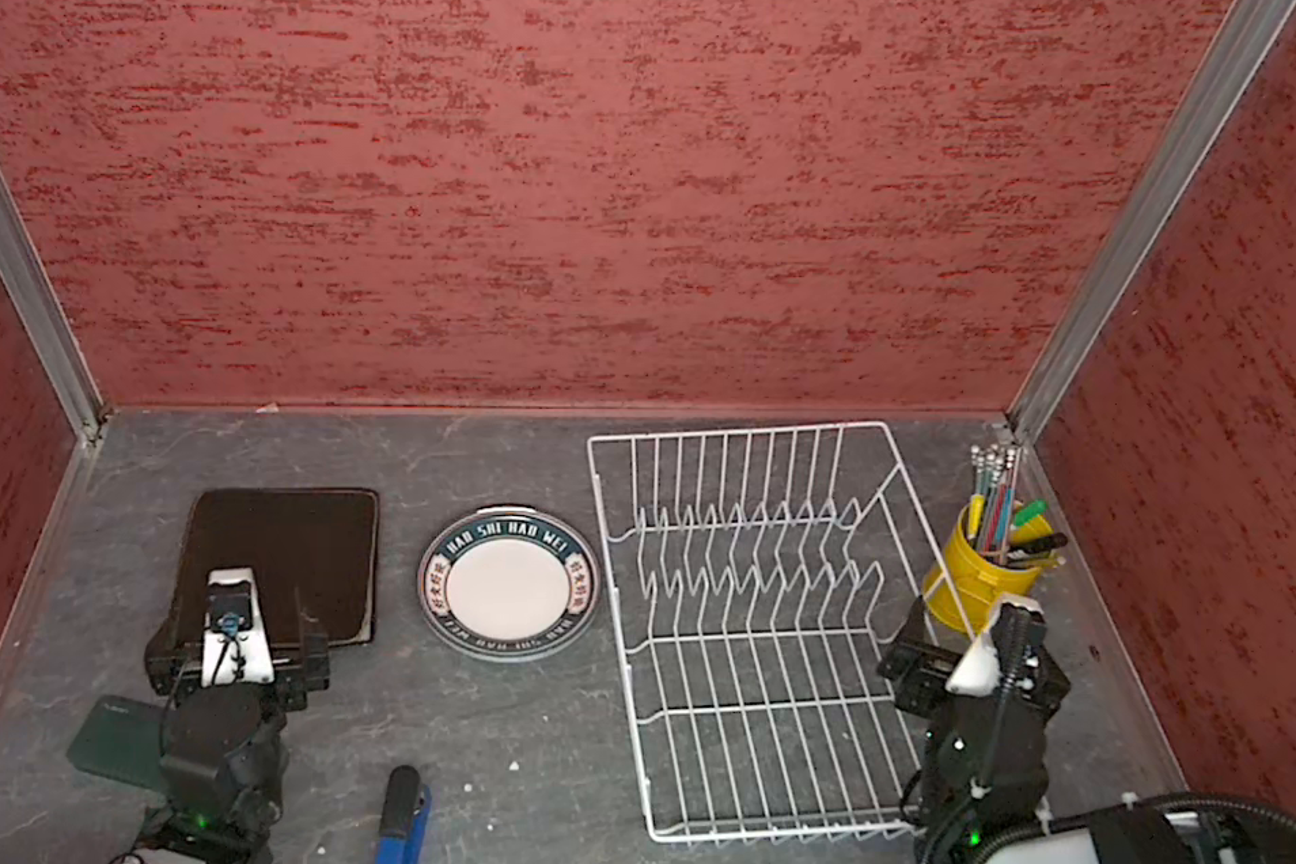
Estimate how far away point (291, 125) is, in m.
0.976
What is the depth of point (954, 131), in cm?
99.2
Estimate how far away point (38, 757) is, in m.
0.945
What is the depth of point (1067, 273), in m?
1.138
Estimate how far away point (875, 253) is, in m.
1.100
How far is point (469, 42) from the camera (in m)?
0.912
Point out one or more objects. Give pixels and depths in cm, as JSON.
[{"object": "blue black stapler", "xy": [406, 802], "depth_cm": 87.1}, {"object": "pens in cup", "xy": [1007, 529], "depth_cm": 100.5}, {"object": "white wire dish rack", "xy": [766, 626], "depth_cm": 102.0}, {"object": "green sponge", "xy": [158, 746], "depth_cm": 63.5}]
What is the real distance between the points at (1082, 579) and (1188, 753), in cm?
23.1
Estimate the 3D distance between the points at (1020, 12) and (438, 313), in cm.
65.2
